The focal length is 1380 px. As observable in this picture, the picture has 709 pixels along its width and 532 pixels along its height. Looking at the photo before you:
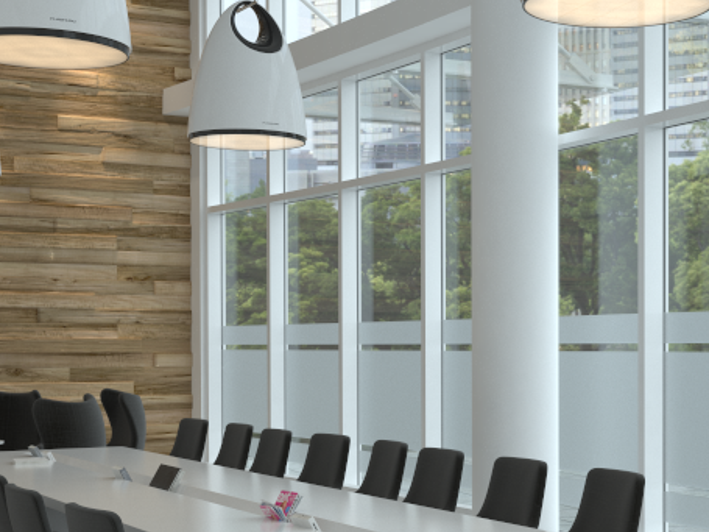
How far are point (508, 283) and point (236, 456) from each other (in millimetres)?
2454

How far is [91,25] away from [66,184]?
30.5 feet

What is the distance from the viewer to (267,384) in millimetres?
15641

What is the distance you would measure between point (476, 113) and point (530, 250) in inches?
44.1

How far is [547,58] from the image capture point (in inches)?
405

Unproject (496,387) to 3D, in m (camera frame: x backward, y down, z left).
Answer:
(-10.12, 0.89, -1.04)

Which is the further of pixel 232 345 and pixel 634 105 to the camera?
pixel 232 345

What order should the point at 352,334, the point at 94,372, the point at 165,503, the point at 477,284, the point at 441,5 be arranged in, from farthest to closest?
the point at 94,372 → the point at 352,334 → the point at 441,5 → the point at 477,284 → the point at 165,503

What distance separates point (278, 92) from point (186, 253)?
6791 mm

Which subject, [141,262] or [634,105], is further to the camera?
[141,262]

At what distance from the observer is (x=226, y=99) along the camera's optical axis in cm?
1022

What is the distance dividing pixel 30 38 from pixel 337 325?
748cm

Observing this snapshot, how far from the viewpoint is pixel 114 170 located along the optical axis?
1655cm

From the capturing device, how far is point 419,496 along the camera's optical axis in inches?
313

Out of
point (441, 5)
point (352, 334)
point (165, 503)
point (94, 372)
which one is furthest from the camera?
point (94, 372)

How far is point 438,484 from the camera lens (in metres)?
7.83

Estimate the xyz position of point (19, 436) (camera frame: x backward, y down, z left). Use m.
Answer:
(-14.35, 1.73, 3.36)

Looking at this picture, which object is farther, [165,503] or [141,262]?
[141,262]

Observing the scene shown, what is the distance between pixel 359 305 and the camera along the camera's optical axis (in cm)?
1394

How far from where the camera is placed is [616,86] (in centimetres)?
1034

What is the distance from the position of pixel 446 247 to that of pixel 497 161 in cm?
241

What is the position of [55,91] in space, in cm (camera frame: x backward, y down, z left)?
(-1633, -195, 334)

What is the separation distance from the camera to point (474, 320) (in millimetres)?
10328
